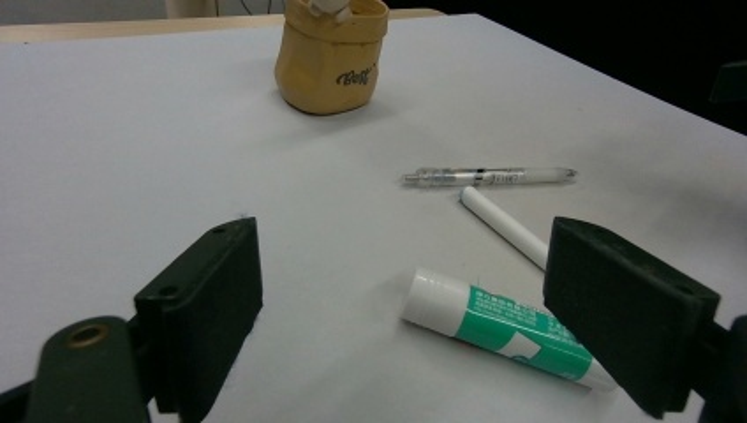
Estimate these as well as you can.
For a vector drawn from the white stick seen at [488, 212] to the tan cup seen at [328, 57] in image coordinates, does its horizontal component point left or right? left
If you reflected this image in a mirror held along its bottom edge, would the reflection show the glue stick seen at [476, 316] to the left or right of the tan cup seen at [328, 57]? right
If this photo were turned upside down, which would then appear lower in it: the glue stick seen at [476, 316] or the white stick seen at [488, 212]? the white stick
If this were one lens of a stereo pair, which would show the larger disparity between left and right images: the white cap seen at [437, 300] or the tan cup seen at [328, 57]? the white cap
